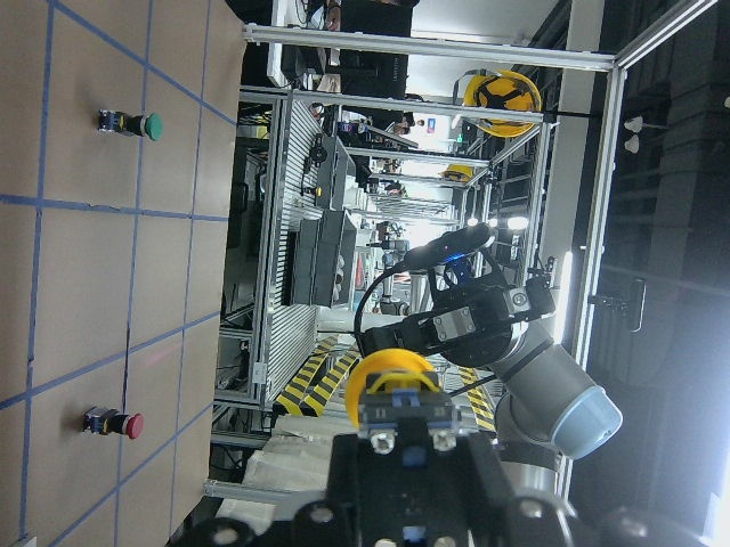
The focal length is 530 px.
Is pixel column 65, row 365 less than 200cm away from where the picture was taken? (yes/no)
yes
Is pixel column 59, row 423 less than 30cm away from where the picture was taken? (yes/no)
no
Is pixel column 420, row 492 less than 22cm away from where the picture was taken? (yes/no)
yes
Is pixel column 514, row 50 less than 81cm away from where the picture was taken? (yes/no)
no
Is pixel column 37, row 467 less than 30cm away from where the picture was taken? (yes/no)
no
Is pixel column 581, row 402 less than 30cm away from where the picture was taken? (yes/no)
no
